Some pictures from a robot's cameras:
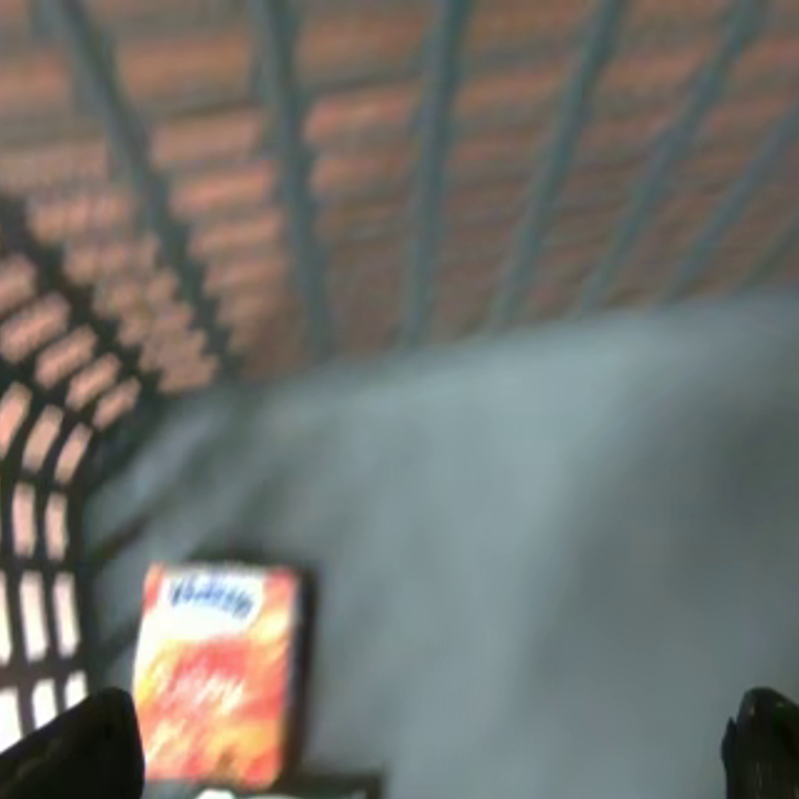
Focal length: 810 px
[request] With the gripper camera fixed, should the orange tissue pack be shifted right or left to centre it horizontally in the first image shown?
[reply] Right.
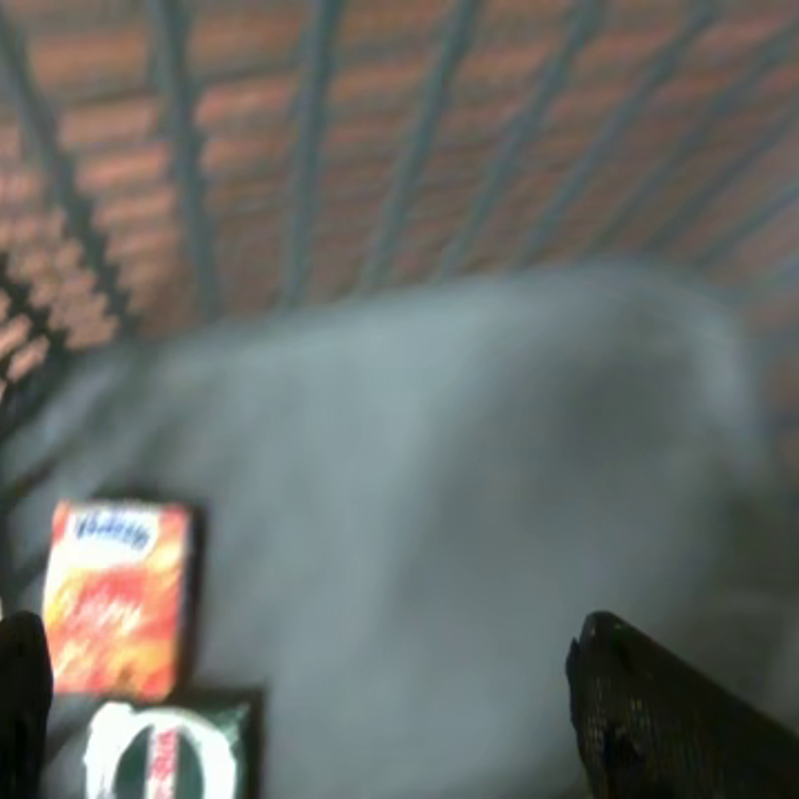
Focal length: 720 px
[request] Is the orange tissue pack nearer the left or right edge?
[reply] Left.
